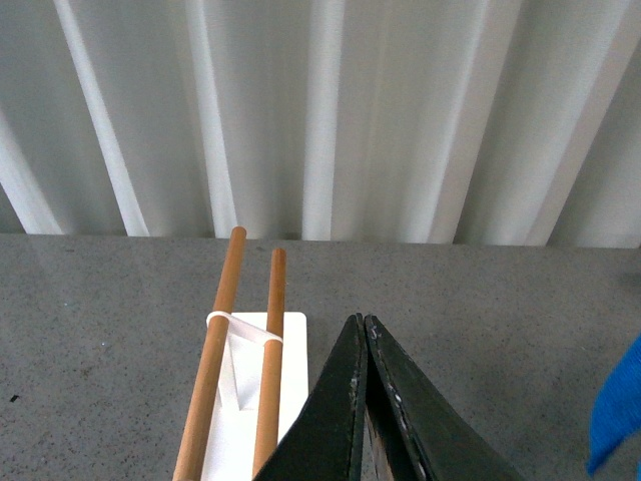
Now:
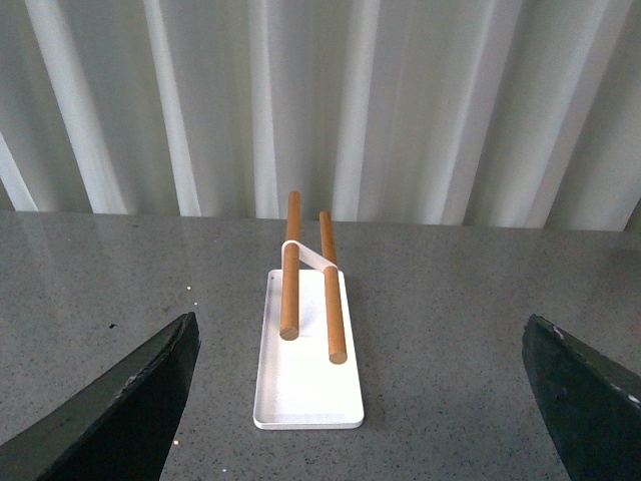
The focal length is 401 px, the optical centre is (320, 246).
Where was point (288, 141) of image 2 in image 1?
[245, 152]
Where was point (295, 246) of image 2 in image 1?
[223, 319]
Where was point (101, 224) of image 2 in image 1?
[30, 249]
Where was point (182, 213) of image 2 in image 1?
[128, 233]
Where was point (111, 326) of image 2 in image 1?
[13, 398]
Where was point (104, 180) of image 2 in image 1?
[31, 197]
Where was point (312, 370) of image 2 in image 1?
hidden
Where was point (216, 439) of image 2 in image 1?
out of view
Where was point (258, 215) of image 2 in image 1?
[217, 234]
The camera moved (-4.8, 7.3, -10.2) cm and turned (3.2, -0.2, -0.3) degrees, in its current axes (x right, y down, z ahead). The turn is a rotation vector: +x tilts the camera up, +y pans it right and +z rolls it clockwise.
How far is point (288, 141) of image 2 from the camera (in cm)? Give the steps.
Same point in image 1: (245, 152)
Lens distortion: small
With the camera's turn undone = (245, 152) rotated by (-3.2, 0.2, 0.3) degrees = (248, 175)
Disparity in x = 248 - 288 = -40 px
Pixels from centre = 248 - 320 = -72 px
Depth = (focal length × move right - pixels from centre × move ahead) / disparity = (401 × (-4.8) - (-72) × (-10.2)) / (-40) = (-1924.8 - 734.4) / (-40) = -2659.2 / (-40) = 66.5 cm
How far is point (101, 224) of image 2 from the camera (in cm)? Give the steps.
Same point in image 1: (30, 249)
Lens distortion: small
With the camera's turn undone = (30, 249) rotated by (-3.2, 0.2, 0.3) degrees = (32, 270)
Disparity in x = 32 - 101 = -69 px
Pixels from centre = 32 - 320 = -288 px
Depth = (focal length × move right - pixels from centre × move ahead) / disparity = (401 × (-4.8) - (-288) × (-10.2)) / (-69) = (-1924.8 - 2937.6) / (-69) = -4862.4 / (-69) = 70.5 cm
